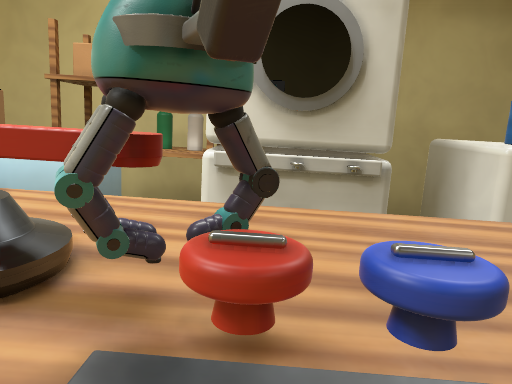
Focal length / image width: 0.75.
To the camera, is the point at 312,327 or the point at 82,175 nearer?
the point at 82,175

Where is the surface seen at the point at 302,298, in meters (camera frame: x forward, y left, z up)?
(0.251, -0.030, -0.069)

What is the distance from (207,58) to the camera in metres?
0.16

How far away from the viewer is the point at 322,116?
1.40m

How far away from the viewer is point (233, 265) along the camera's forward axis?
109 millimetres

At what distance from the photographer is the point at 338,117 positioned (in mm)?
1392

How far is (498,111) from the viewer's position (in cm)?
306.8

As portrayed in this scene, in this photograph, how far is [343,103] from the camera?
4.537 feet

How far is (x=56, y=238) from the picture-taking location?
27.7 cm

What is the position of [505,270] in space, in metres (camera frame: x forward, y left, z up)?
(0.325, -0.211, -0.066)

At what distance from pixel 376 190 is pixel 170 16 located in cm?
137.2

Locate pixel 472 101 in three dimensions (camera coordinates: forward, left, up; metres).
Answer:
(3.065, -1.725, 0.721)

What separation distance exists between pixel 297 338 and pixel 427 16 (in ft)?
11.09

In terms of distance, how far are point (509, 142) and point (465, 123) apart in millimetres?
1797

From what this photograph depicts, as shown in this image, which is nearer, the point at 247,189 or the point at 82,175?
the point at 82,175

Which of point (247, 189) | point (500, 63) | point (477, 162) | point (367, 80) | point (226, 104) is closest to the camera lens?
point (226, 104)

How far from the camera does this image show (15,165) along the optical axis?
3.999 ft

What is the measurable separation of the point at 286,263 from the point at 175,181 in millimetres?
3275

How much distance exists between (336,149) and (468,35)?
7.582 ft

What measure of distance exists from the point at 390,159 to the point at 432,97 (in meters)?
0.58

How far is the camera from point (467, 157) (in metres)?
1.55

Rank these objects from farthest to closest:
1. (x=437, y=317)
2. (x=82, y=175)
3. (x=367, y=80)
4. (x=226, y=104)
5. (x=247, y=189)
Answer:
1. (x=367, y=80)
2. (x=247, y=189)
3. (x=226, y=104)
4. (x=82, y=175)
5. (x=437, y=317)
